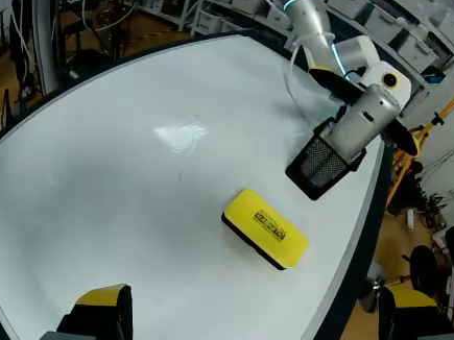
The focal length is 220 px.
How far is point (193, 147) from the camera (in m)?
0.316
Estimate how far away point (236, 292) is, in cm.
24.0
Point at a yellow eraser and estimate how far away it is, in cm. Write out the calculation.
Pixel: (254, 220)
Edges: (233, 201), (298, 259)
Apparent size = √((298 − 233)² + (259 − 201)²) = 87 px
Actual size ≈ 10.9 cm
Depth = focal length × actual size / apparent size = 220 × 10.9 / 87 = 27.6 cm
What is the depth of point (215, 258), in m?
0.252
